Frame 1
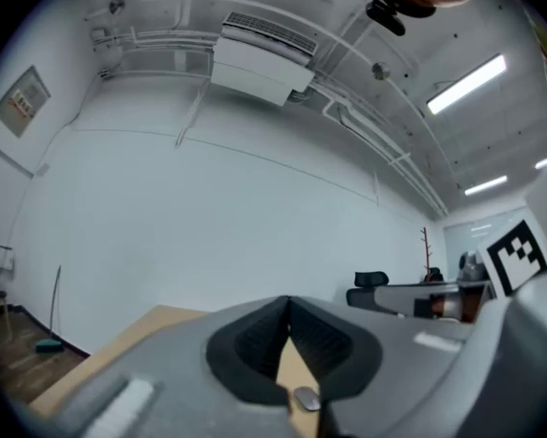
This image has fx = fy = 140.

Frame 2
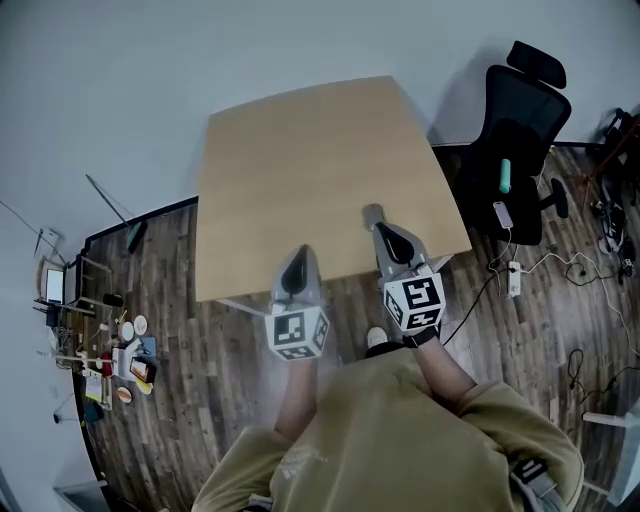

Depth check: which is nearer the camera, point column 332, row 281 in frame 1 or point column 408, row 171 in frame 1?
point column 332, row 281 in frame 1
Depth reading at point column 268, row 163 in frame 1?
1.33 m
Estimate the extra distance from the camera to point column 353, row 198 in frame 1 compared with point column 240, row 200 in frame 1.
0.54 m
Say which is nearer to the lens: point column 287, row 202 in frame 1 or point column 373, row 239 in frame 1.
point column 287, row 202 in frame 1
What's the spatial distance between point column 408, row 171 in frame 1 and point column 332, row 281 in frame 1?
2.28 m
